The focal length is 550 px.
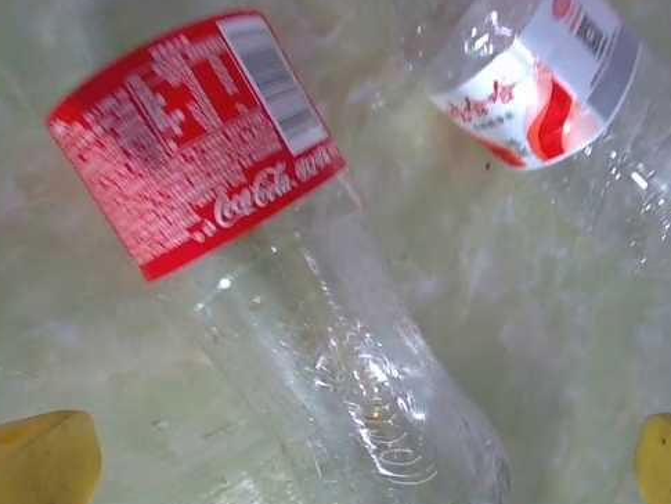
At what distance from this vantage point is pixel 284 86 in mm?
130

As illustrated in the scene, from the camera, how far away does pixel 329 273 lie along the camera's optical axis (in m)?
0.14

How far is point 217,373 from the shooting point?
177mm

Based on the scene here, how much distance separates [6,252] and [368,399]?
108 mm

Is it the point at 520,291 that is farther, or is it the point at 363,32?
the point at 520,291

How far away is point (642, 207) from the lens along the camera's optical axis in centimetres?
21.5

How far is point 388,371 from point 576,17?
0.14 metres

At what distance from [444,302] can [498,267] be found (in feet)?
0.11

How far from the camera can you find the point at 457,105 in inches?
7.97

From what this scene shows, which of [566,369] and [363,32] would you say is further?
[566,369]

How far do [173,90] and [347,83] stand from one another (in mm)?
102

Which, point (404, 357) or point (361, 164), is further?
point (361, 164)

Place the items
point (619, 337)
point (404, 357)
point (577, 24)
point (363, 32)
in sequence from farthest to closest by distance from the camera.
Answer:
point (619, 337) > point (363, 32) > point (577, 24) > point (404, 357)

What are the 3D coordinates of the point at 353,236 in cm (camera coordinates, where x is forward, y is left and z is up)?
(13.8, -0.5, 0.4)

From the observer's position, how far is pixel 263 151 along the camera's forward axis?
123 millimetres

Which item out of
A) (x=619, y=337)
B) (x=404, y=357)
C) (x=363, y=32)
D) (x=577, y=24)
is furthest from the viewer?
(x=619, y=337)

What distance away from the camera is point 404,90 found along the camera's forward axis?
8.61 inches

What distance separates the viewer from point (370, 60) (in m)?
0.21

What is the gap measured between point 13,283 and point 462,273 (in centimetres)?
15.9

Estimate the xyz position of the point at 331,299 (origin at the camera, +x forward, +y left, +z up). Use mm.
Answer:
(137, 1, -12)

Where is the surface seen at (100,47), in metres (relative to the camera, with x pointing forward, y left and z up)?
(0.123, 0.053, 0.046)

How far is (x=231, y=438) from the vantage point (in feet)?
0.58

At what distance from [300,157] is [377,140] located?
88 millimetres
